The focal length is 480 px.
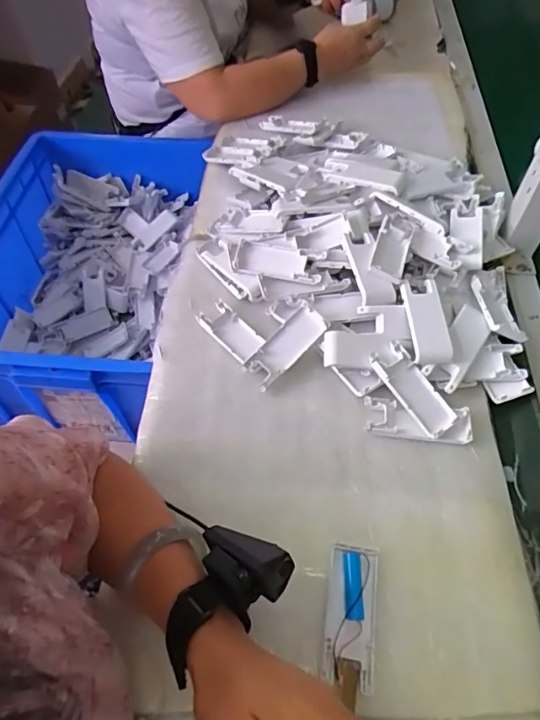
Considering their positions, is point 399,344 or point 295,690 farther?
point 399,344

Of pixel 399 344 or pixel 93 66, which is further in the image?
pixel 93 66

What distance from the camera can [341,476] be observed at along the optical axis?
1.469ft

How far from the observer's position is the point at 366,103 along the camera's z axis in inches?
32.03

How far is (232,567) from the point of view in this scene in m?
0.327

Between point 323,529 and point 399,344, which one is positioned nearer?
point 323,529

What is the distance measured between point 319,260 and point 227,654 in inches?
16.00

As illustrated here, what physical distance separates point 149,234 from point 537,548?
770 millimetres

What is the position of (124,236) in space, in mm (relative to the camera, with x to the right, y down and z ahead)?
(-282, -239, 923)

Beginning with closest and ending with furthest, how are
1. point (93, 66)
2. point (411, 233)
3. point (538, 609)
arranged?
point (538, 609), point (411, 233), point (93, 66)

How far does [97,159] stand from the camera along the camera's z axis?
90.4 cm

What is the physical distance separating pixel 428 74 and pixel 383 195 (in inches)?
17.06

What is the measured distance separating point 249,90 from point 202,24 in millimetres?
118

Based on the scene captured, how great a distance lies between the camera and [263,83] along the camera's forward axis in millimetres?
785

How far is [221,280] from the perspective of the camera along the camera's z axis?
58.4cm

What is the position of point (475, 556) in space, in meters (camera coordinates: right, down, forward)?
(0.174, 0.167, 0.404)

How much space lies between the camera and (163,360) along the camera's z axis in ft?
1.727

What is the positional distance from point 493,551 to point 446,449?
0.319ft

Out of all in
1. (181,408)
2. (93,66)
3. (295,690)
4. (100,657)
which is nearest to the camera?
(295,690)

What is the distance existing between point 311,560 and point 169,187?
75.2cm

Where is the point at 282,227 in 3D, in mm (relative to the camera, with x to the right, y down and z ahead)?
(16, -165, 596)

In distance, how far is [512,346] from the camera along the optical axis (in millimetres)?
508

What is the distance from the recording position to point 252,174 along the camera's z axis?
0.667 metres
